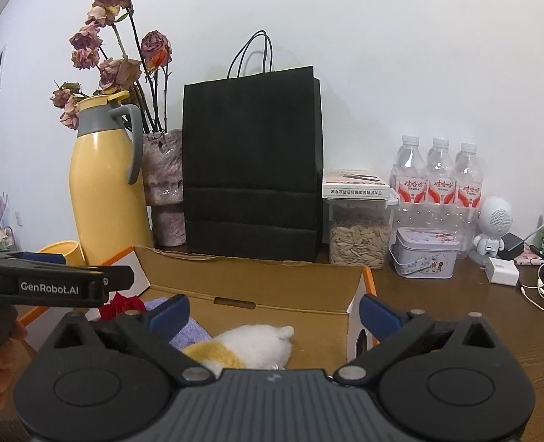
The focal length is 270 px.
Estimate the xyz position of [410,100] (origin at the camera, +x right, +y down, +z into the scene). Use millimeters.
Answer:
(265, -234, 427)

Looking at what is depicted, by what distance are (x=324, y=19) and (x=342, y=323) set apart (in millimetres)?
546

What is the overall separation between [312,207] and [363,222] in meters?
0.085

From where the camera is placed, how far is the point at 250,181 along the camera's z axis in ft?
1.474

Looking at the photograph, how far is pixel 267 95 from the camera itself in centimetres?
39.9

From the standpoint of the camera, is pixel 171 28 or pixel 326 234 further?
pixel 171 28

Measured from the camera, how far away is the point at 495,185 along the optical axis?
412 millimetres

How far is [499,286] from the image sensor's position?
0.323m

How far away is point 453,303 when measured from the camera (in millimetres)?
306

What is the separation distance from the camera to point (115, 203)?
374mm

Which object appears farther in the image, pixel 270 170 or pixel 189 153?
pixel 189 153

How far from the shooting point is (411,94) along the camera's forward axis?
1.385 feet

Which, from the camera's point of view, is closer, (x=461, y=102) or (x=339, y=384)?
(x=339, y=384)

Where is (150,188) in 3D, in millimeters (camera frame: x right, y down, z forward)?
(-240, -66, 487)

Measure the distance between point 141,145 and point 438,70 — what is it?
0.556 m

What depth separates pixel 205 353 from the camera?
18.3 cm

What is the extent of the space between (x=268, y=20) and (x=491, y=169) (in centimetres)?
56.0
